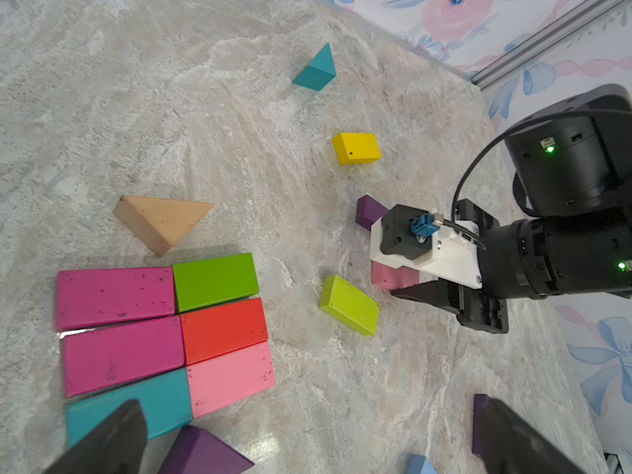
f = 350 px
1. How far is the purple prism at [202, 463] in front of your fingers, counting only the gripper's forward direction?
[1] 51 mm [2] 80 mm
[1] 51 mm
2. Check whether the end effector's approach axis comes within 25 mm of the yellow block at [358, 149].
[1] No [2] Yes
[1] No
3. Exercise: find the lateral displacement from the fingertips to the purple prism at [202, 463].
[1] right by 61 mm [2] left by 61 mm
[2] left by 61 mm
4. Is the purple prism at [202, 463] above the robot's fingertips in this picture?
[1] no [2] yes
[1] no
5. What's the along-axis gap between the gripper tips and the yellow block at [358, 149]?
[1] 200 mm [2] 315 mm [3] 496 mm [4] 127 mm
[2] 315 mm
